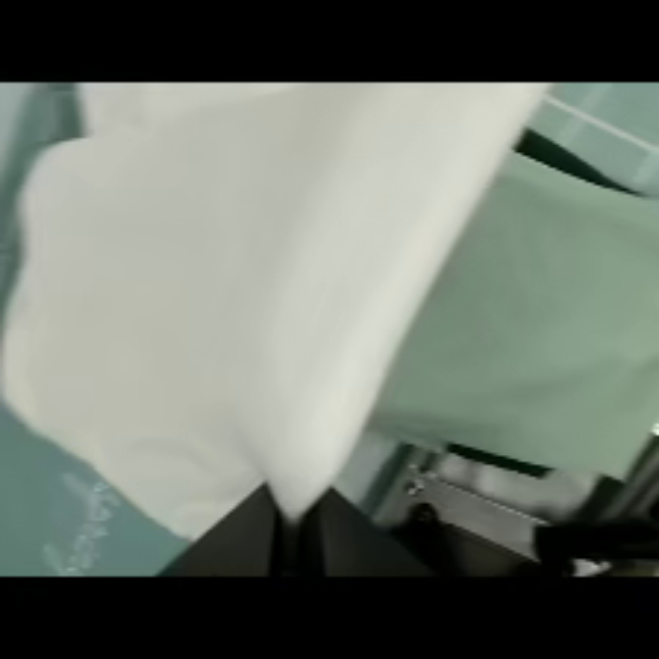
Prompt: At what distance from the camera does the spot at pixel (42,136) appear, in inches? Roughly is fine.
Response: About 18 inches.

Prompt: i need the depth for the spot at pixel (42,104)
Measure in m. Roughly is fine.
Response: 0.45 metres, roughly.

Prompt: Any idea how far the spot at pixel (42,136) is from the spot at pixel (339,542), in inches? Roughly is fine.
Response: It comes to 16 inches.

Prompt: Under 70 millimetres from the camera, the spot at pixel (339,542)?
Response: nope

